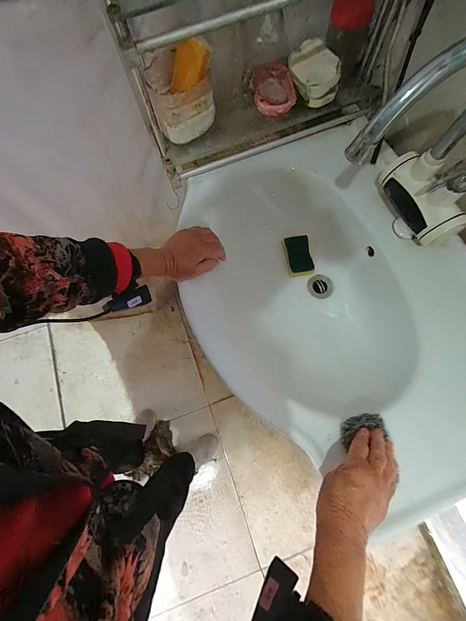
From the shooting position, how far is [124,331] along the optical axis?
4.133 feet

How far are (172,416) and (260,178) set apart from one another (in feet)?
3.280

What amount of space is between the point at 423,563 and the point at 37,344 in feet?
6.009

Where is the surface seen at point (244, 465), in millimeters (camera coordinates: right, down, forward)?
(49, 646, 1103)

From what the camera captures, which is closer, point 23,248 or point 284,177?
point 23,248

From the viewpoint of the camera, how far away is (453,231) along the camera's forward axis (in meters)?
0.429

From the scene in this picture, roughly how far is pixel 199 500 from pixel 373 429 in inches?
37.41

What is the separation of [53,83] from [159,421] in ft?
3.659

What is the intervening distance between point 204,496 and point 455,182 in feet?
4.093

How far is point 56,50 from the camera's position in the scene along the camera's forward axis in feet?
1.358

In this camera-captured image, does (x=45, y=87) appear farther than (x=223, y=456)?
No

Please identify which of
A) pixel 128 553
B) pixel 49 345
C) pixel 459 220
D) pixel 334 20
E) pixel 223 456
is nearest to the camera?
pixel 128 553

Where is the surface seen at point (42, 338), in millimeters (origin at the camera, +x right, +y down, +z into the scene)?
(-898, 132, 1250)

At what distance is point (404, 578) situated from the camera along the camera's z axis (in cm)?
97.8

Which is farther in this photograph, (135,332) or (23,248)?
(135,332)

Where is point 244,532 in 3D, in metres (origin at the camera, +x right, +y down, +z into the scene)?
(0.046, 0.857, 1.023)

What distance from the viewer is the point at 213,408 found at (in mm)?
1156

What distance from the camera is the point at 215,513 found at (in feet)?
3.461

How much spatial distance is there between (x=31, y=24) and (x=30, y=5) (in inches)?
2.04

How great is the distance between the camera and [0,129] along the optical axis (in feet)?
1.441

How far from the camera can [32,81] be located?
19.48 inches

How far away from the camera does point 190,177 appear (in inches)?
21.69

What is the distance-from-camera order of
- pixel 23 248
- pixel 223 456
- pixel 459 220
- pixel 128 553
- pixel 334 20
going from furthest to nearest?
1. pixel 223 456
2. pixel 334 20
3. pixel 459 220
4. pixel 128 553
5. pixel 23 248
